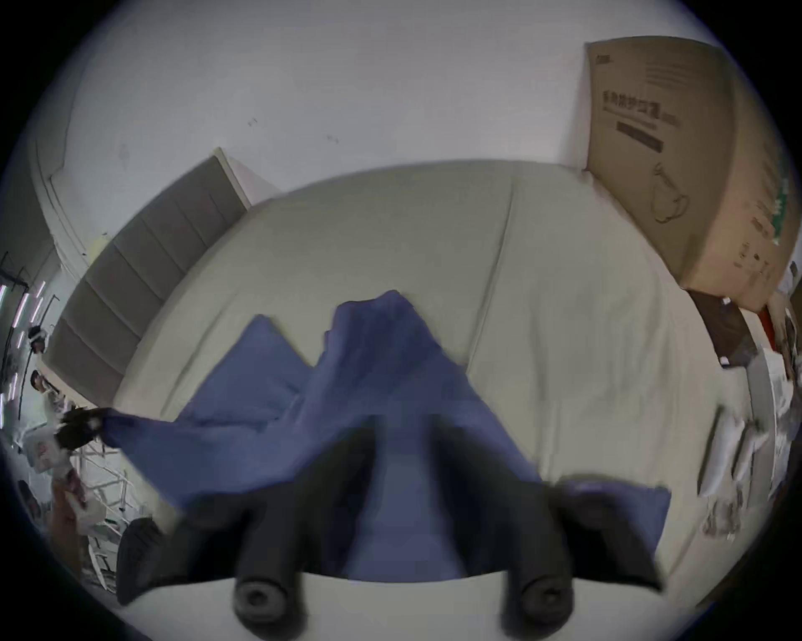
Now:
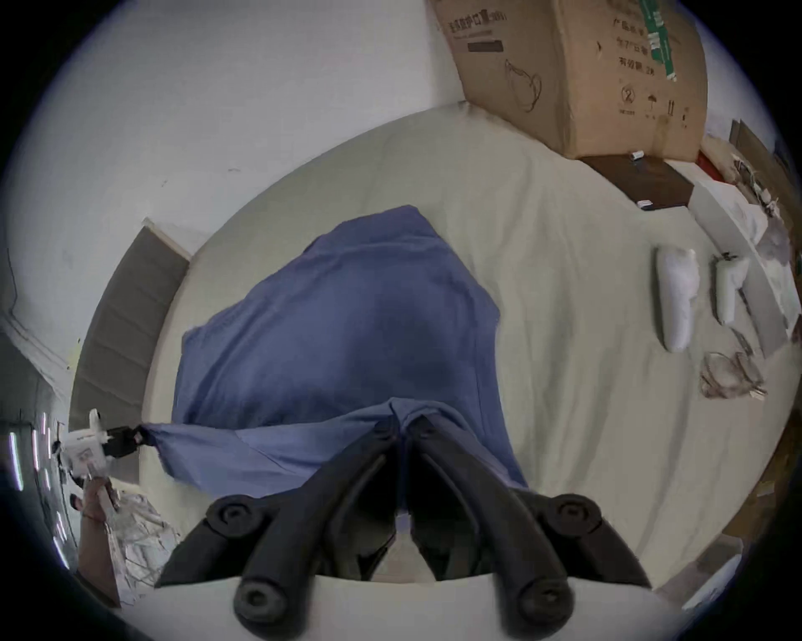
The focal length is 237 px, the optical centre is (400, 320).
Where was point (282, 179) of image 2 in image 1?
[379, 170]
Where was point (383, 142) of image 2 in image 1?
[509, 184]
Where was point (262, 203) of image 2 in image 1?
[352, 186]
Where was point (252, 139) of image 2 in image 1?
[365, 116]
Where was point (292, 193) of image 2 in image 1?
[395, 193]
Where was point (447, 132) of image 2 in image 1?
[578, 205]
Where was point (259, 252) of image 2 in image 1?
[345, 245]
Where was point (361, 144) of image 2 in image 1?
[481, 174]
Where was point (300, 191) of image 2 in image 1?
[407, 195]
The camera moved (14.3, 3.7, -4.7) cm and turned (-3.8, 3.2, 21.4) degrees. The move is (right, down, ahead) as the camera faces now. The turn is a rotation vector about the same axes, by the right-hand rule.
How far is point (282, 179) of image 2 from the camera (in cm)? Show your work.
Same point in image 1: (379, 170)
Lens distortion: too large to triangulate
Estimated depth ≈ 74.0 cm
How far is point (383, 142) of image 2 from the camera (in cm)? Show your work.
Same point in image 1: (509, 184)
Lens distortion: too large to triangulate
Estimated depth ≈ 52.8 cm
